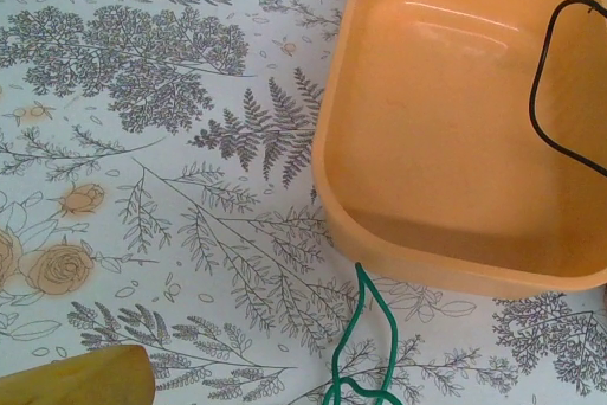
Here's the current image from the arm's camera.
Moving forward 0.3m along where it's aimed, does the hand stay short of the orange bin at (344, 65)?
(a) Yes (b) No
b

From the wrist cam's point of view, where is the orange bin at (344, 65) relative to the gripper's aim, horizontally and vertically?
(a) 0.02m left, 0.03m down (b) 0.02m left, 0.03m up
b

